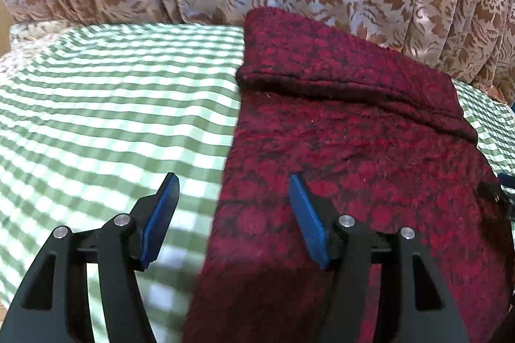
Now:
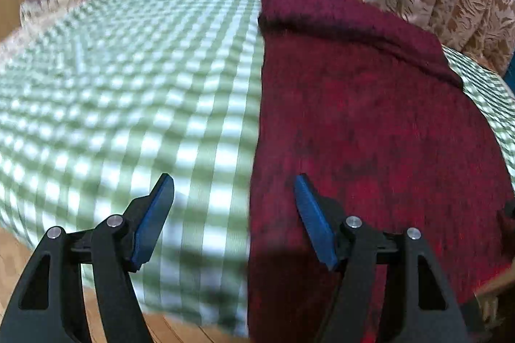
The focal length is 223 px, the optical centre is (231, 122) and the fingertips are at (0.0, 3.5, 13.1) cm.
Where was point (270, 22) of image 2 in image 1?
[250, 82]
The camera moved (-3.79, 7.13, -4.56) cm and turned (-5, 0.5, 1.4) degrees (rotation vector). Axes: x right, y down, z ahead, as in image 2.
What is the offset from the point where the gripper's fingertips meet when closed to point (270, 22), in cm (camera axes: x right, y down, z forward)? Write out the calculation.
In image 1: (250, 82)
Lens distortion: too large to triangulate
Depth by eye ≈ 28.4 cm
Right of the camera ≈ 5.4 cm
Down from the camera ≈ -13.9 cm
Offset = (right, down, depth) - fingertips = (5.4, -13.9, 28.4) - (0.0, 3.5, 13.1) = (5.4, -17.4, 15.3) cm
Would the fingertips close on that exact spot? no
